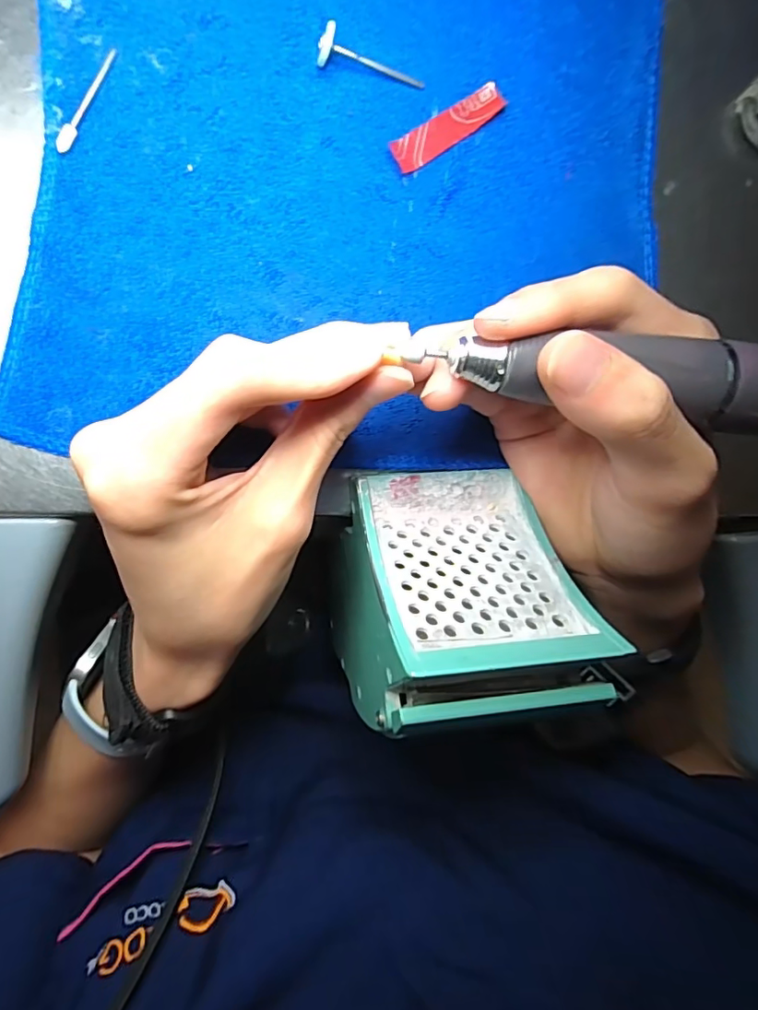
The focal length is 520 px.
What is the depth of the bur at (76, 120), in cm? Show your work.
Edges: (112, 49), (61, 154)
Real span ≈ 4.6 cm
Span in the image = √((112 − 61)² + (154 − 49)²) = 117 px
Distance from the camera = focal length × real span ÷ span in the image = 520 × 4.6 ÷ 117 = 20.4 cm
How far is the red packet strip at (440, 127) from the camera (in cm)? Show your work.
Edges: (395, 162), (501, 95)
Real span ≈ 5.4 cm
Span in the image = √((501 − 395)² + (162 − 95)²) = 125 px
Distance from the camera = focal length × real span ÷ span in the image = 520 × 5.4 ÷ 125 = 22.5 cm
